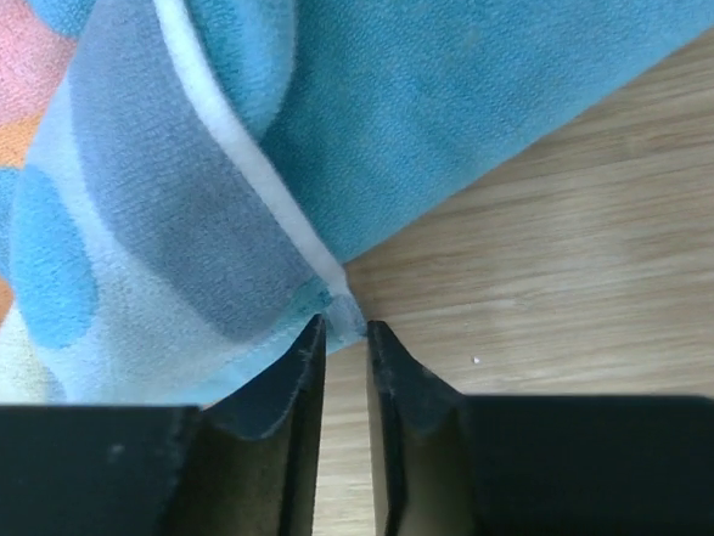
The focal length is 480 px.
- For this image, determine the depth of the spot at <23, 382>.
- It's roughly 13.7cm from the lens.
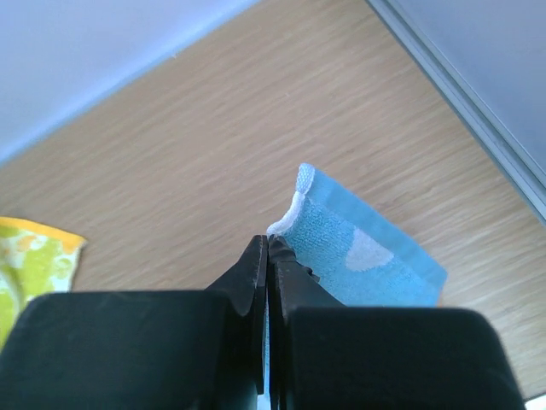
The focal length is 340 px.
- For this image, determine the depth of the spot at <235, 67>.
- It's roughly 56.5cm from the lens.
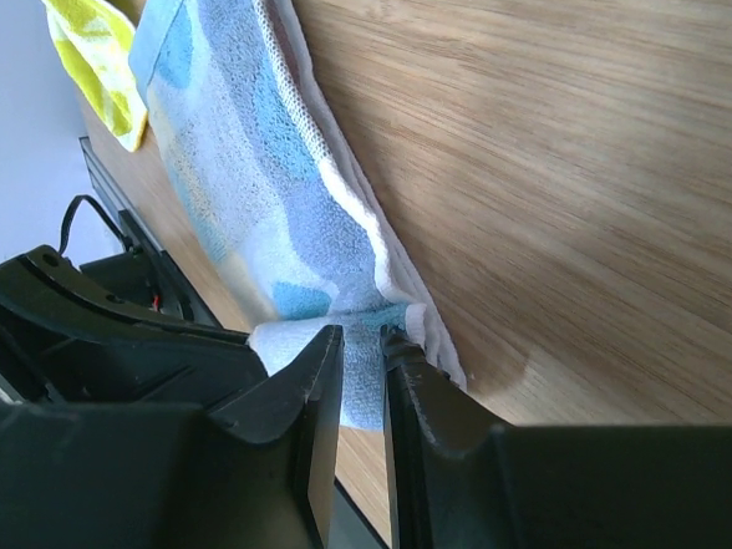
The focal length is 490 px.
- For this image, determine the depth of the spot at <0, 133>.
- It's roughly 61.5cm from the lens.
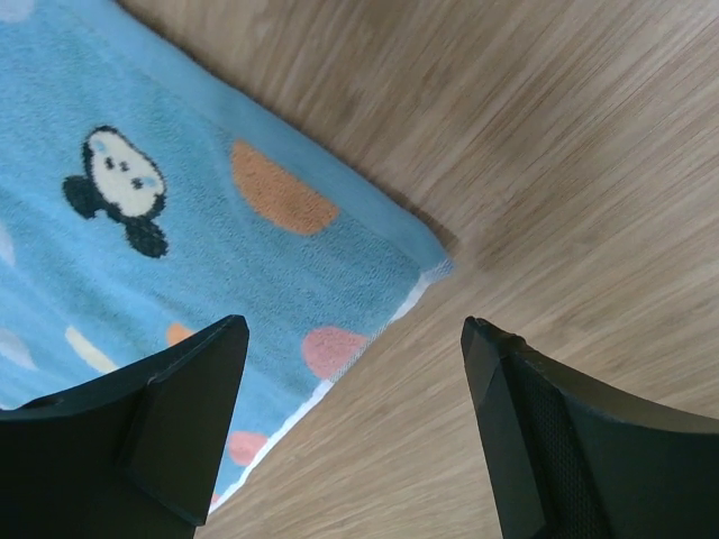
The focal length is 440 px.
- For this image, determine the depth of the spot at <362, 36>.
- It's roughly 12.3cm from the lens.
